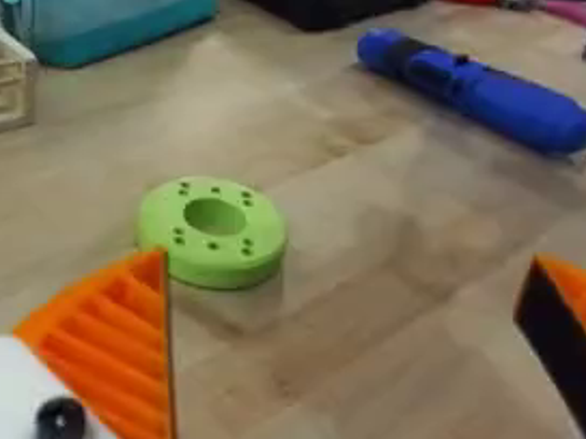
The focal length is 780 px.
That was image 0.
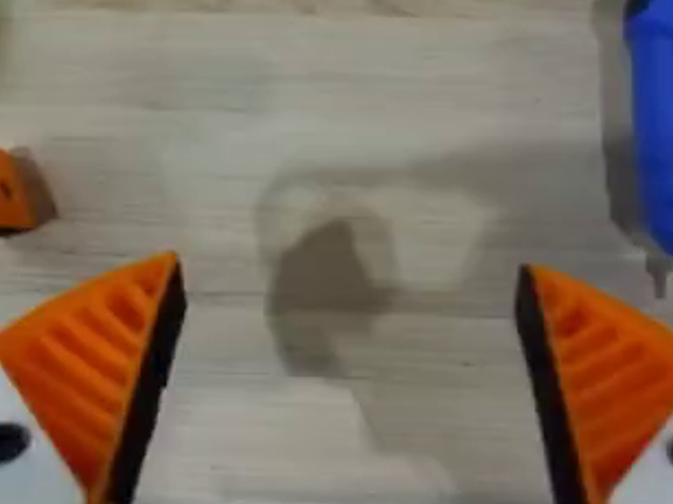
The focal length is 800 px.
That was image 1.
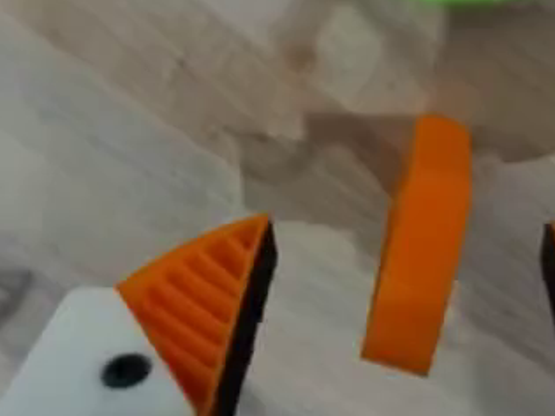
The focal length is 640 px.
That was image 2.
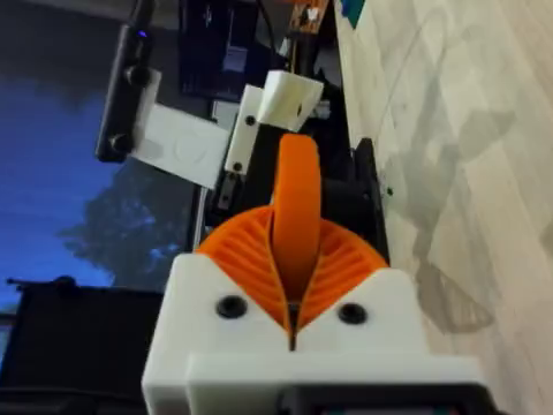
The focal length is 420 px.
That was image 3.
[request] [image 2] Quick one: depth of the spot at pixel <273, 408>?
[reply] Looks like 319 mm.
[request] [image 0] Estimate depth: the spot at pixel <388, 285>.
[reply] Roughly 481 mm.
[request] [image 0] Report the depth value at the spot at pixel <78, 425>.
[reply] Close to 145 mm.
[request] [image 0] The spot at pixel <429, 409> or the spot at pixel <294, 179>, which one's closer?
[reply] Pretty sure it's the spot at pixel <429, 409>.
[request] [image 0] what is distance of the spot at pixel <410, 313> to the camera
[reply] 464 mm from the camera.
